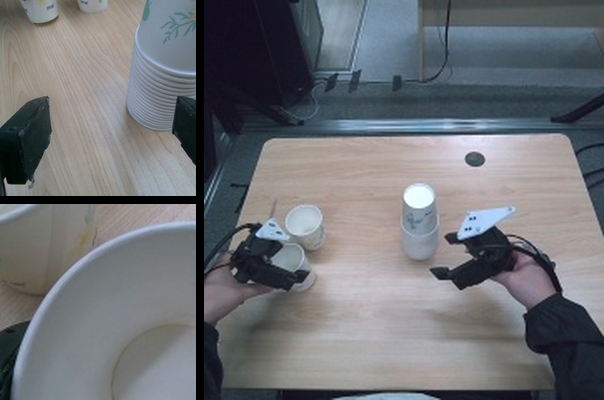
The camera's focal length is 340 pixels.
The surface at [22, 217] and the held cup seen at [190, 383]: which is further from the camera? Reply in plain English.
The held cup seen at [190, 383] is further.

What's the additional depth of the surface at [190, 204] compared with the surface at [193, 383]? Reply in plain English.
My estimate is 52 mm.

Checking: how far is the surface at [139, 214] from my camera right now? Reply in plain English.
Somewhere near 169 mm.

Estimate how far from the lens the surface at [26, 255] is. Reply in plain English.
The camera is 107 mm from the surface at [26, 255].

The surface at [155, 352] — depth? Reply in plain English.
Maybe 123 mm.

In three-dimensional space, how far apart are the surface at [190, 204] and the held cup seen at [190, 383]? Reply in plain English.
They're about 94 mm apart.

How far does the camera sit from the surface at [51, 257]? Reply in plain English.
Maybe 118 mm.

